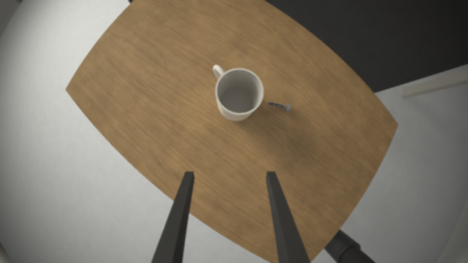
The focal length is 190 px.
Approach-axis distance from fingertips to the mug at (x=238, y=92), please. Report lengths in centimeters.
30.3 cm
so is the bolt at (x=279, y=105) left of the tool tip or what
no
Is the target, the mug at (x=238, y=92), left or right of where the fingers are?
right
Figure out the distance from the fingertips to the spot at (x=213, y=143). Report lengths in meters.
0.282 m
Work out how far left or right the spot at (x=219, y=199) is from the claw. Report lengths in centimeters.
left by 2.7 cm
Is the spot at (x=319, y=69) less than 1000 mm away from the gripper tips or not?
yes
